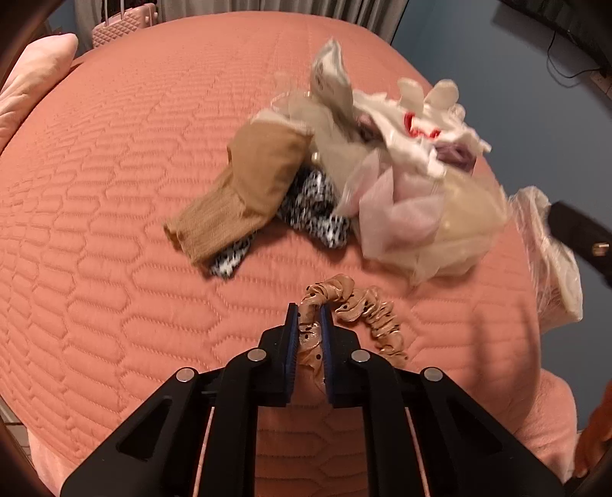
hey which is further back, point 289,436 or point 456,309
point 456,309

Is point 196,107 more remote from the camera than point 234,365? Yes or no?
yes

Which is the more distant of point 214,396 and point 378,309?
point 378,309

